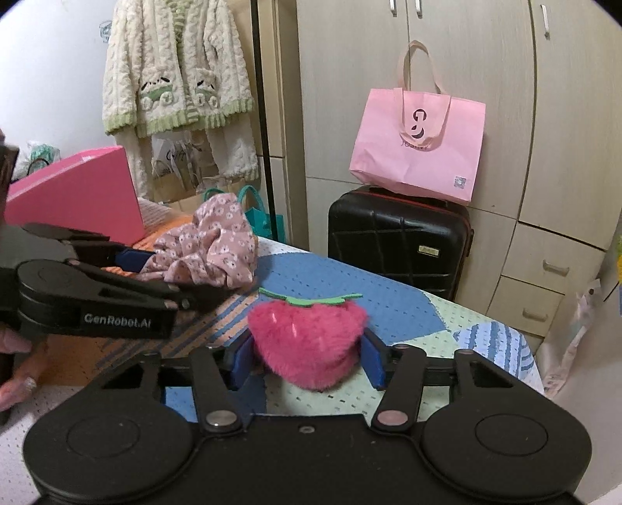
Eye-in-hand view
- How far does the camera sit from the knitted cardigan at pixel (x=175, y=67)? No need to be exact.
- About 72 cm
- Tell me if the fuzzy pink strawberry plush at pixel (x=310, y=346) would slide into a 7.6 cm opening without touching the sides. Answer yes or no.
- Yes
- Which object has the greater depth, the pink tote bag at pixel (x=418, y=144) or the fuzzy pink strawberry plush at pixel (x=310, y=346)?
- The pink tote bag
